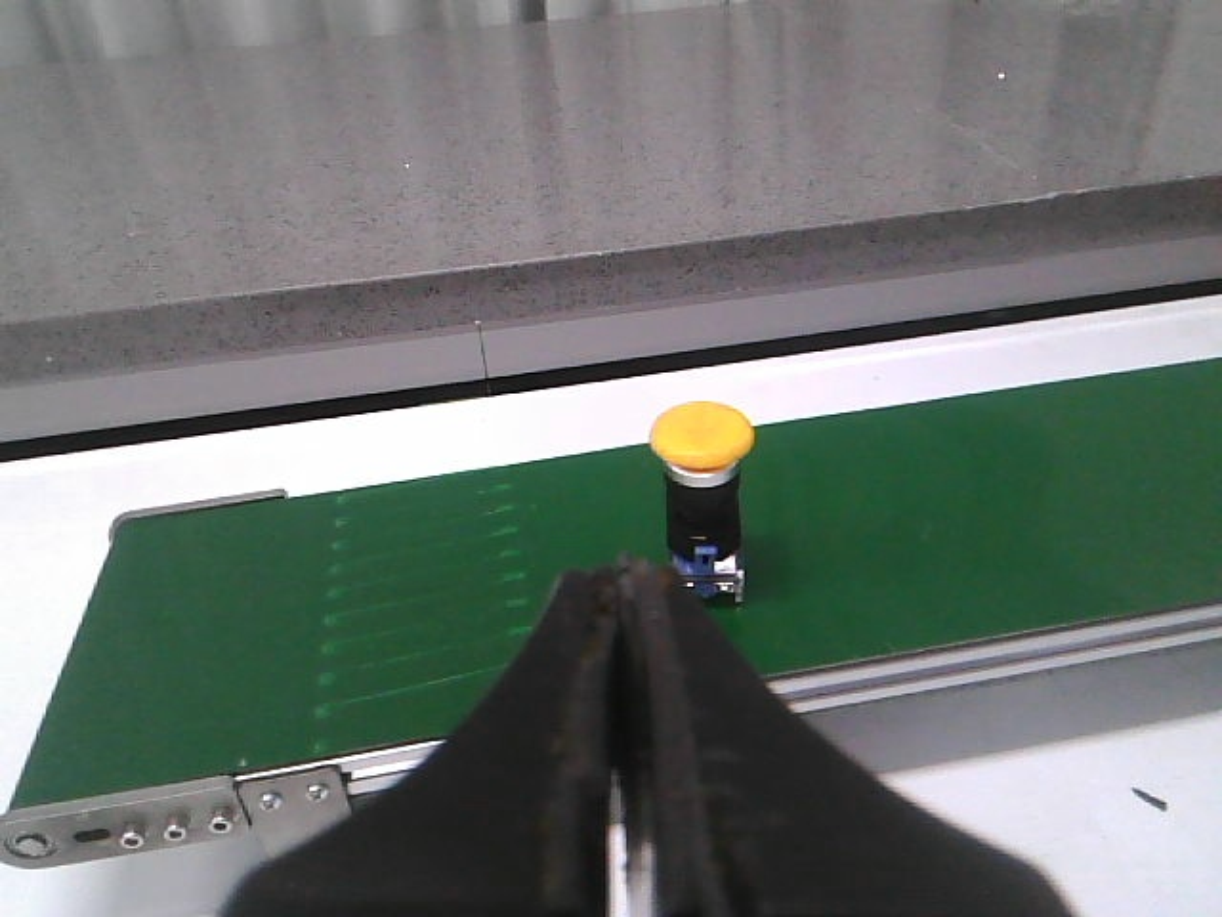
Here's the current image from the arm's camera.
* **width of the yellow button at (697,434) in scene (centimetres):** 3.5
